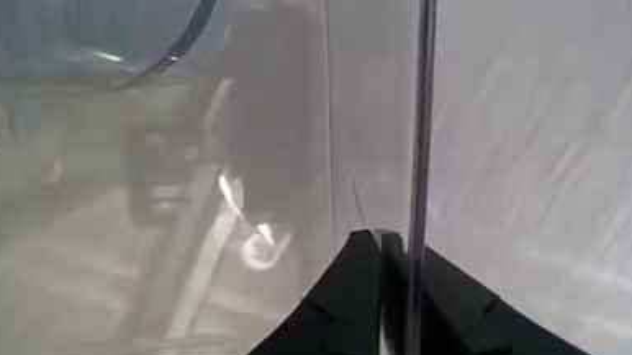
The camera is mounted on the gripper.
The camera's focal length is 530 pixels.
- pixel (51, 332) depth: 16 cm
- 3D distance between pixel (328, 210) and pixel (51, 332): 9 cm
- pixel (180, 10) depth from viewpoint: 14 cm
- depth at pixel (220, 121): 14 cm
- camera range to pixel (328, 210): 16 cm
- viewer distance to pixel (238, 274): 16 cm
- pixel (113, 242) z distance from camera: 16 cm
